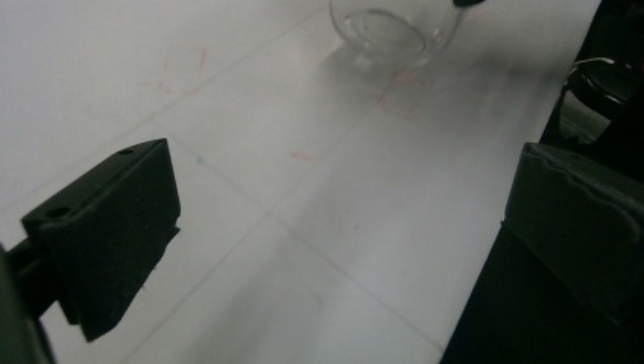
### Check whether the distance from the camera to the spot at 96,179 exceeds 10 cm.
no

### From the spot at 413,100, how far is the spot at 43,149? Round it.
23 cm

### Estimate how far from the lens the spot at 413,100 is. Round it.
24 cm

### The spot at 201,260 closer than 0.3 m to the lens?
yes

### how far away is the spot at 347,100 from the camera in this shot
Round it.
23 cm

